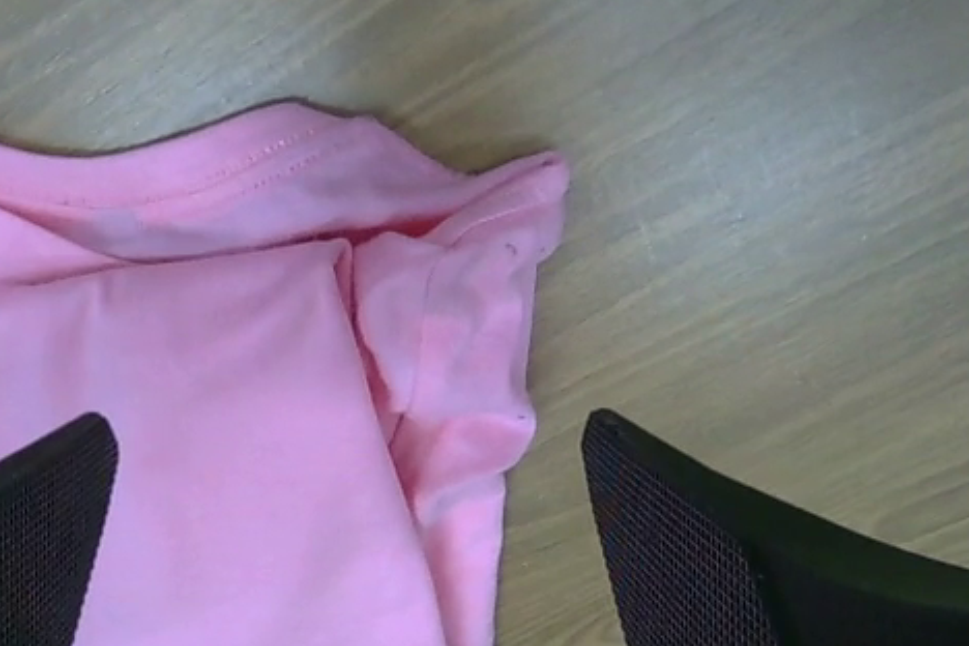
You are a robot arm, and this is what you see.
> Looking down from my wrist, is the pink cloth located at (284,301) off to my left? Answer yes or no.
yes
> remaining end effector advance to the pink cloth located at (284,301) in millimetres? Number only.
59
